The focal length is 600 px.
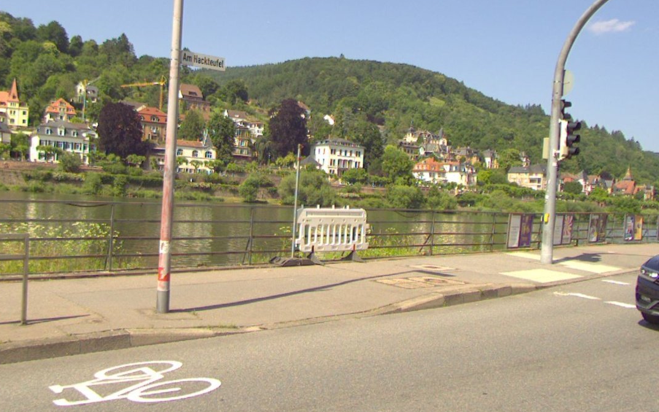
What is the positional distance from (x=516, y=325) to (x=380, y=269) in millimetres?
3712

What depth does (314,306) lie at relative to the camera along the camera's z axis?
8102 millimetres

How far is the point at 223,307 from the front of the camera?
750cm

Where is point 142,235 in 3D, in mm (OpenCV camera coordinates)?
(-3058, 459, 9535)

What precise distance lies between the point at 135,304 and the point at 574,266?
35.1ft

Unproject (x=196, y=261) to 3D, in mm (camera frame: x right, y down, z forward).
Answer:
(-2350, 935, 10450)

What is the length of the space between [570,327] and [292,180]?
5.44 m

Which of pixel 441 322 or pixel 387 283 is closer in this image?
pixel 441 322

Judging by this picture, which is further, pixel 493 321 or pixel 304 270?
pixel 304 270

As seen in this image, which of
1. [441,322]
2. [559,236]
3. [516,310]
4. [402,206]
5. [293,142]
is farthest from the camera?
[559,236]

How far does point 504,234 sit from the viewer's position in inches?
683

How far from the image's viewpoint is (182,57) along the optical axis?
6.81 m

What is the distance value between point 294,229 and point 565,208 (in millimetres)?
11679

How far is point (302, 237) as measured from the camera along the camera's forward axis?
463 inches

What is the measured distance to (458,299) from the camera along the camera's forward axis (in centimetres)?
956

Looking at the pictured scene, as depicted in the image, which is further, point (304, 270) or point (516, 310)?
point (304, 270)

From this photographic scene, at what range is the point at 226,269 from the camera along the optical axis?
1025 cm

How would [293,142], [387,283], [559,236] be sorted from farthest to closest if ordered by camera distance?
[559,236] → [293,142] → [387,283]

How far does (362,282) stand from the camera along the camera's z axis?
31.4 feet

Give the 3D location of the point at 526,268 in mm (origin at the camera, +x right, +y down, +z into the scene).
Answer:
(4030, 1241, 13299)

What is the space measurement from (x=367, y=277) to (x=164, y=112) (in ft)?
15.5

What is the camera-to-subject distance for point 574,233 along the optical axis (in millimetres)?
20891

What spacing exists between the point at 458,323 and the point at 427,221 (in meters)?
7.15
